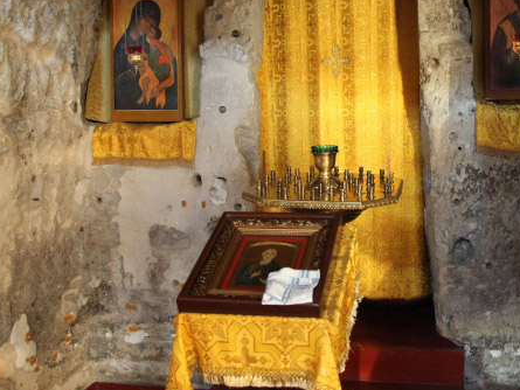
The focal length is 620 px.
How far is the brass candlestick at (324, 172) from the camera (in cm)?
389.1
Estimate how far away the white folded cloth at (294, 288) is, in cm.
253.1
